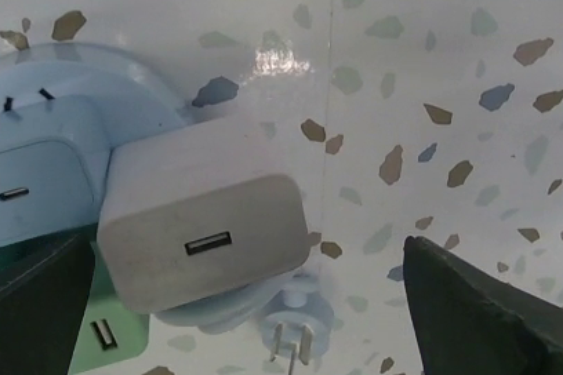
**With respect to the USB port located at <221, 239>, what is the relative position of the white charger located at <203, 218> along the camera's left/right, up/down and forward/back axes? Give it in mm. Positive means left and up and forward.**
(4, 6, -4)

**Does the white charger stay within the width that fits between gripper fingers opened to 76 mm? True or false?**
true

